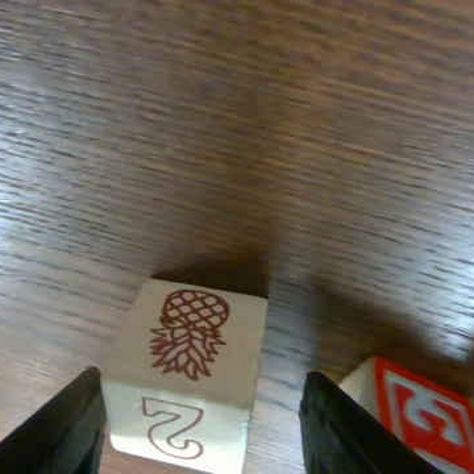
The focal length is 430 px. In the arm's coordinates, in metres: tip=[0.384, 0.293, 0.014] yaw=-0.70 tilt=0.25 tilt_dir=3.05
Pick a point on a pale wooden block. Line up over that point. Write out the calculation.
Pale wooden block: pixel (181, 369)
Where the gripper would land: (200, 392)
Offset right in the image: about -0.002 m
Offset up in the image: about 0.014 m
Image right, in the arm's axes = (cos(yaw), sin(yaw)) = (cos(-0.70), sin(-0.70)) = (0.765, -0.644)
Image up, in the arm's axes = (-sin(yaw), cos(yaw)) = (0.644, 0.765)
Move = offset right * image right + offset up * image up = -0.002 * (0.765, -0.644) + 0.014 * (0.644, 0.765) = (0.007, 0.012) m
Target = tip + move = (0.384, 0.293) + (0.007, 0.012) = (0.391, 0.305) m
Length of the move = sqrt(0.007^2 + 0.012^2) = 0.014 m
Lined up before the move (within 0.02 m)? 0.014 < 0.02, so yes
